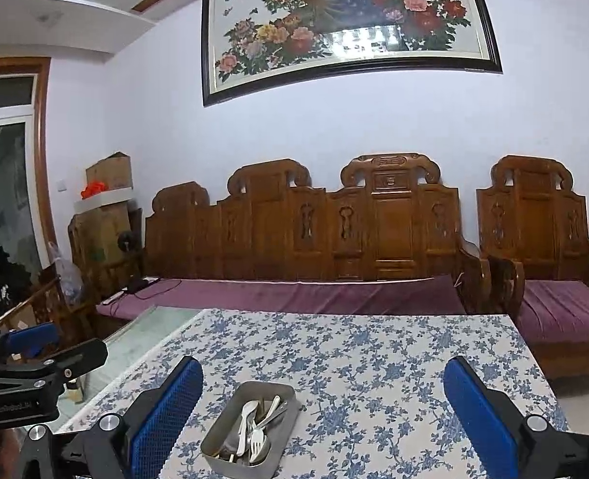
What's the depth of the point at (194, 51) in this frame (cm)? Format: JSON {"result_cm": 174.9}
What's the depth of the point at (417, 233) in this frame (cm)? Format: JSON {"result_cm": 142.4}
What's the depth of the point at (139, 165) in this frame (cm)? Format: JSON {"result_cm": 211.7}
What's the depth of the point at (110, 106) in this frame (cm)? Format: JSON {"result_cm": 212.5}
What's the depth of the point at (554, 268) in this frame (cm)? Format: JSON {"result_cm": 110.9}
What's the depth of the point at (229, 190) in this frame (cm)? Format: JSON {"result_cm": 183.0}
